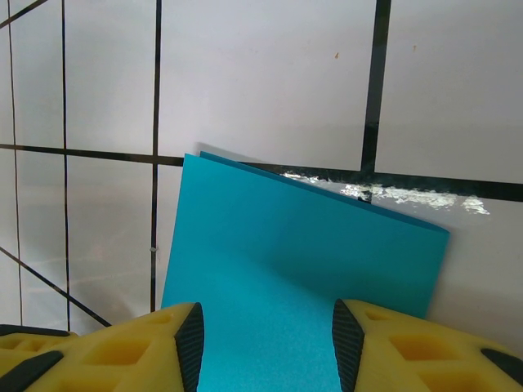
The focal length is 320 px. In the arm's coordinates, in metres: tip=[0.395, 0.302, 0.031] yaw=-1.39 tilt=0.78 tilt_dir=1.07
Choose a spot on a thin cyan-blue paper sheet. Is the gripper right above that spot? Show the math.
Thin cyan-blue paper sheet: at (271, 247)
Where the gripper would land: (295, 304)
Error right in the image ~ -0.008 m
Error up in the image ~ 0.019 m
Image right, in the arm's axes = (cos(yaw), sin(yaw)) = (cos(-1.39), sin(-1.39)) = (0.180, -0.984)
Image up, in the arm's axes = (-sin(yaw), cos(yaw)) = (0.984, 0.180)
Move = error right * image right + error up * image up = -0.008 * (0.180, -0.984) + 0.019 * (0.984, 0.180) = (0.017, 0.011) m
Target = tip + move = (0.395, 0.302) + (0.017, 0.011) = (0.412, 0.313) m
Length of the move = sqrt(0.017**2 + 0.011**2) = 0.02025 m
Lined up (within 0.02 m)? 0.02025 >= 0.02, so no
